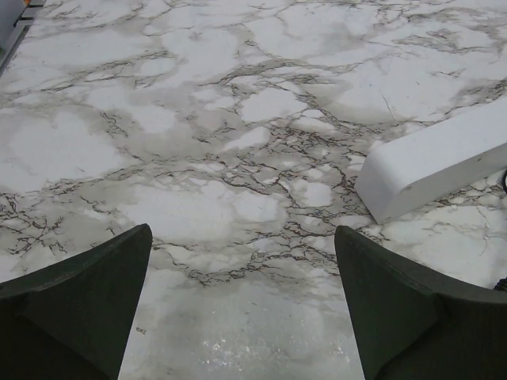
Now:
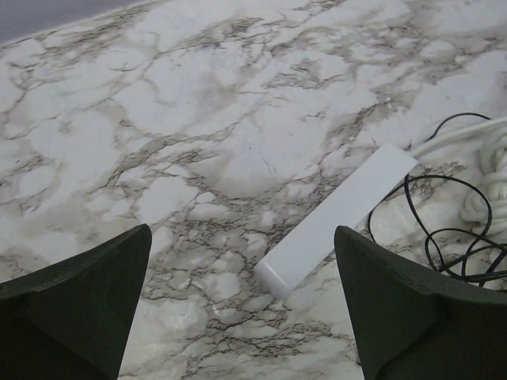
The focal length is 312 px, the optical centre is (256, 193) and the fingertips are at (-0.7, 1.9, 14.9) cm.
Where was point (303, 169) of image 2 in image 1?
[427, 114]
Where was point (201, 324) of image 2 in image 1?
[278, 223]
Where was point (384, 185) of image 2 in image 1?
out of view
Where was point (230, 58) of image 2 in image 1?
[364, 16]
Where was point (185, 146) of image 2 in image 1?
[303, 70]
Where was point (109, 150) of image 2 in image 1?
[229, 59]
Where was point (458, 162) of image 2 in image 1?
out of view
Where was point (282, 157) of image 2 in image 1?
[404, 99]
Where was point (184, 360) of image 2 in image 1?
[249, 252]
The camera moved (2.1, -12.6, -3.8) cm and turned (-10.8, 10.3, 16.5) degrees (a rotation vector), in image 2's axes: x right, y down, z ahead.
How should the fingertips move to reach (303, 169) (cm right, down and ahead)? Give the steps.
Match in image 1: (427, 114)
Lens distortion: small
With the camera's turn undone = (427, 114) rotated by (10.8, -10.3, -16.5) degrees = (334, 17)
Disparity in y = 17 − 169 = -152 px
Pixels from centre = 17 − 193 = -176 px
Depth = (focal length × move down − pixels from centre × move ahead) ÷ disparity = (312 × (-12.6) − (-176) × (-3.8)) ÷ (-152) = (-3931.2 − 668.8) ÷ (-152) = -4600 ÷ (-152) = 30.3 cm
Right of the camera = (x − centre x) × depth ÷ focal length = (303 − 256) × 30.3 ÷ 312 = 4.6 cm
Down from the camera = (y − centre y) × depth ÷ focal length = (169 − 193) × 30.3 ÷ 312 = -2.3 cm
Offset = (right, down, depth) − fingertips = (4.6, -2.3, 30.3) − (-0.7, 1.9, 14.9) = (5.3, -4.2, 15.4) cm
Is that point where the fingertips would close? no
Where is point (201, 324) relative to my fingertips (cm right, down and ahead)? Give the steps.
Match in image 1: (278, 223)
Lens distortion: small
With the camera's turn undone = (278, 223) rotated by (10.8, -10.3, -16.5) degrees = (222, 165)
Disparity in y = 165 − 324 = -159 px
Pixels from centre = 165 − 193 = -28 px
Depth = (focal length × move down − pixels from centre × move ahead) ÷ disparity = (312 × (-12.6) − (-28) × (-3.8)) ÷ (-159) = (-3931.2 − 106.4) ÷ (-159) = -4037.6 ÷ (-159) = 25.4 cm
Right of the camera = (x − centre x) × depth ÷ focal length = (201 − 256) × 25.4 ÷ 312 = -4.5 cm
Down from the camera = (y − centre y) × depth ÷ focal length = (324 − 193) × 25.4 ÷ 312 = 10.7 cm
Offset = (right, down, depth) − fingertips = (-4.5, 10.7, 25.4) − (-0.7, 1.9, 14.9) = (-3.8, 8.8, 10.5) cm
Is that point where the fingertips would close? no
